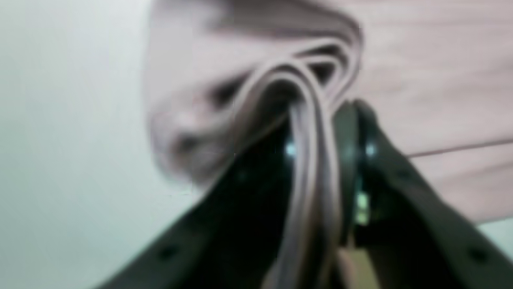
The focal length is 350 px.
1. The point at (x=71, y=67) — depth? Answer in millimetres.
185 millimetres
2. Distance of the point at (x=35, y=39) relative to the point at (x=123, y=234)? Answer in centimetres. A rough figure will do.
10 centimetres
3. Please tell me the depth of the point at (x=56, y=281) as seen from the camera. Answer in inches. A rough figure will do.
8 inches
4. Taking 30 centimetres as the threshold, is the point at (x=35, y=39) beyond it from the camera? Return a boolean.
false
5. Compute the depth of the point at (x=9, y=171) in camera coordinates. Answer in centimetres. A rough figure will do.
20 centimetres
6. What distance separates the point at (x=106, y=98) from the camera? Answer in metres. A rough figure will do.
0.19 metres
